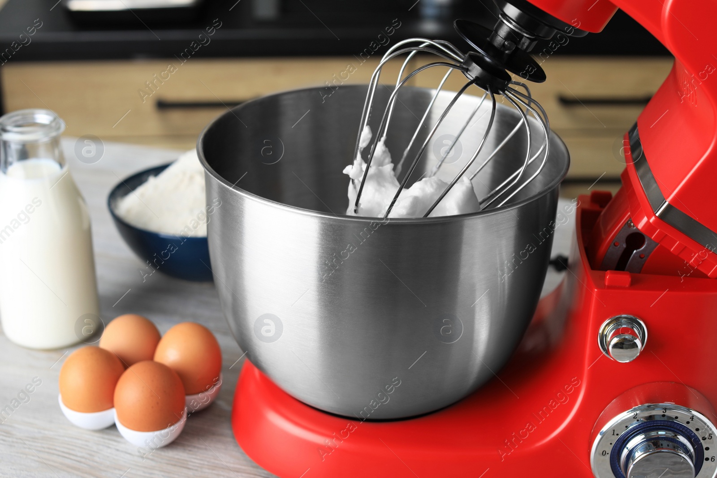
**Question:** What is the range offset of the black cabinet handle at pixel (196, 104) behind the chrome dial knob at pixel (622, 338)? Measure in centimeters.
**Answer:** 79.8 cm

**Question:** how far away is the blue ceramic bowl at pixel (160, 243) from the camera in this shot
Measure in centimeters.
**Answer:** 72.1 cm

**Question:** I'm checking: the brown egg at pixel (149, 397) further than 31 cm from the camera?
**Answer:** yes

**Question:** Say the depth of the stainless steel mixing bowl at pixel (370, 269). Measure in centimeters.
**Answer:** 52.5 cm

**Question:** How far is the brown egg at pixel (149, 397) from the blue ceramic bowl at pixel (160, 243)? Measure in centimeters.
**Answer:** 16.0 cm

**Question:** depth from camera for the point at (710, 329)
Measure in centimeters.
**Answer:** 56.0 cm

